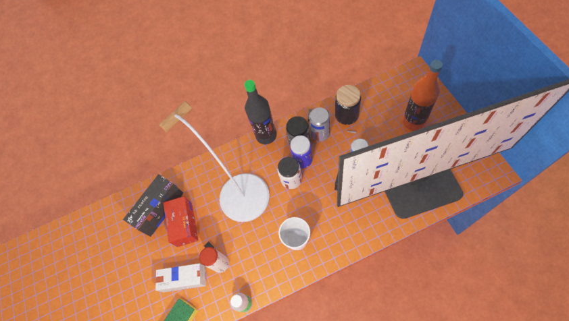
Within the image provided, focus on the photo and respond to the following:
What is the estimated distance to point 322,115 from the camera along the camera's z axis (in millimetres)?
1184

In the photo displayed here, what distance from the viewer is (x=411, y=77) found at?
4.426 ft

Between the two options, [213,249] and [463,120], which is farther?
[213,249]

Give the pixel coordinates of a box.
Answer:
(152, 206)

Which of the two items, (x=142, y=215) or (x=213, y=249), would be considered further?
(x=142, y=215)

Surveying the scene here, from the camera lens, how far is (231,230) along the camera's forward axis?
118.6cm

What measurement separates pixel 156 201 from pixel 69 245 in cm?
35.5

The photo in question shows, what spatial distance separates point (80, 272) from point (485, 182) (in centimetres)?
131.0

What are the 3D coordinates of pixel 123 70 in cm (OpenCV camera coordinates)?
(-104.8, -58.7, 241.8)

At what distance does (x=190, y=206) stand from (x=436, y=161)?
76.1 centimetres

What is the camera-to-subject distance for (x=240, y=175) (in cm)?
124.4

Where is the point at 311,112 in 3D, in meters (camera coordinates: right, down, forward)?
(0.088, -0.153, 1.193)

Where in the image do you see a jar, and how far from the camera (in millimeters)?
(347,104), 1185 millimeters

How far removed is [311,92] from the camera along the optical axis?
218.3cm

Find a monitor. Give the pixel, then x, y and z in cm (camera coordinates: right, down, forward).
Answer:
(440, 154), at (40.2, -1.7, 96.1)

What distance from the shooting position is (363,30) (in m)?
2.334

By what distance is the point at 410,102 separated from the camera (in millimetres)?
1158

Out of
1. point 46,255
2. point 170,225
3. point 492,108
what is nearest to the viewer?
point 492,108

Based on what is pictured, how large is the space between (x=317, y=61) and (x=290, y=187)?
1287 millimetres

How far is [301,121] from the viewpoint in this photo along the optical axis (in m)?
1.201
